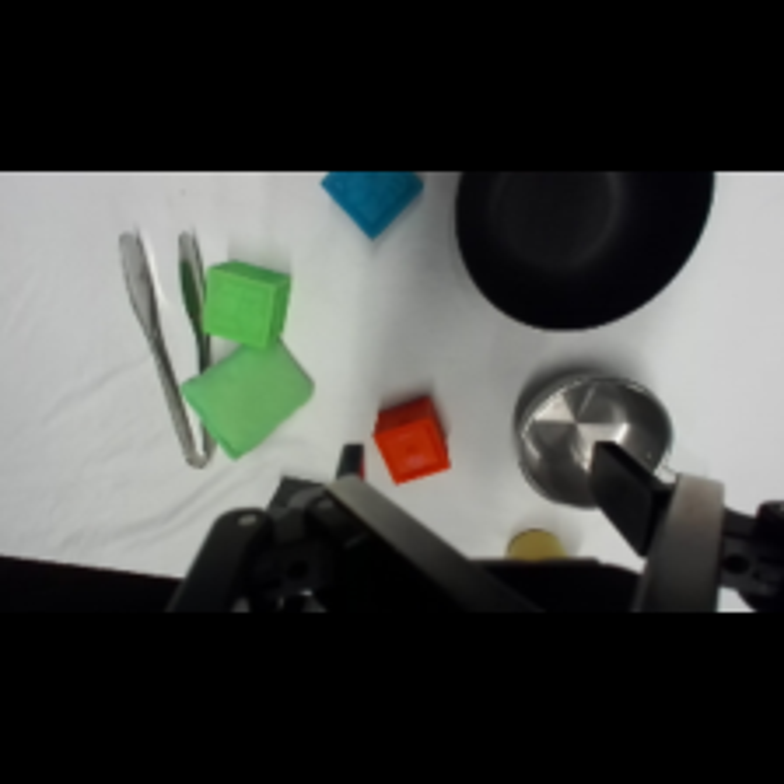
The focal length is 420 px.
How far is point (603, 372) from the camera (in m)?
0.409
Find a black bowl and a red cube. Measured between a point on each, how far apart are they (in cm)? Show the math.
Black bowl: pixel (582, 243), depth ≈ 36.4 cm
Red cube: pixel (411, 439), depth ≈ 39.1 cm
Gap in the image plane ≈ 22.6 cm
Depth gap = 39.1 − 36.4 = 2.7 cm
Total distance = √(gap in the image plane² + depth gap²) = √(22.6² + 2.7²) = 22.8 cm
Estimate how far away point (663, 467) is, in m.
0.429
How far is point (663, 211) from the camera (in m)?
0.326
